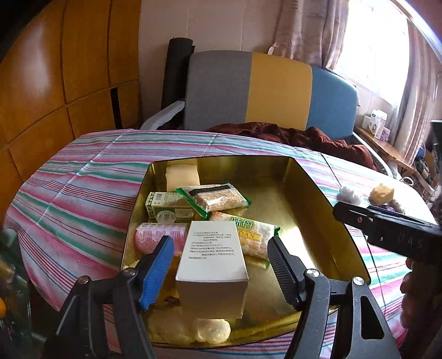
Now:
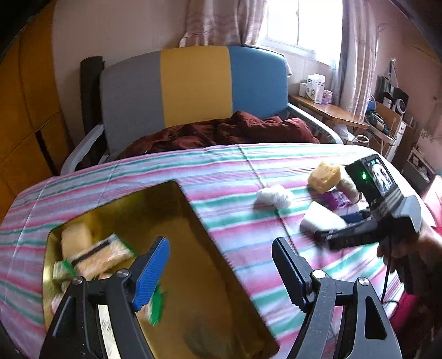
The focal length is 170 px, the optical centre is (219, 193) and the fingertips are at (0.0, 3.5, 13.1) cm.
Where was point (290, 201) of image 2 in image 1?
[361, 201]
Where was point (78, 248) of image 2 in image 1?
[190, 183]
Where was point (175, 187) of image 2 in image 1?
[291, 162]
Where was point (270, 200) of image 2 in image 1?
[350, 195]
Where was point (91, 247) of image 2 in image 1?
[209, 186]
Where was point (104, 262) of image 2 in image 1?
[227, 200]
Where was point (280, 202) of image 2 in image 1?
[355, 198]
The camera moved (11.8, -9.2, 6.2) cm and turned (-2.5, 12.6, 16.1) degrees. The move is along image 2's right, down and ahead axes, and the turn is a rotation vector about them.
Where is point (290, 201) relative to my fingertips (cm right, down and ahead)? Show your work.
Same point in image 1: (361, 201)
Lens distortion: too large to triangulate
Depth ~ 28.2 cm
Right of the camera ~ 12.6 cm
Down from the camera ~ 1.4 cm
Offset = (right, down, depth) - fingertips = (12.6, 1.4, 28.2) - (0.0, 3.5, 13.1) = (12.6, -2.1, 15.1) cm
Is that point where the fingertips would close? no
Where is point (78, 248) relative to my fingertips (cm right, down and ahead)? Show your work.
Same point in image 1: (190, 183)
Lens distortion: too large to triangulate
Depth ~ 18.8 cm
Right of the camera ~ -22.3 cm
Down from the camera ~ 8.6 cm
Offset = (right, down, depth) - fingertips = (-22.3, 8.6, 18.8) - (0.0, 3.5, 13.1) = (-22.3, 5.1, 5.7) cm
Is that point where the fingertips would close? no
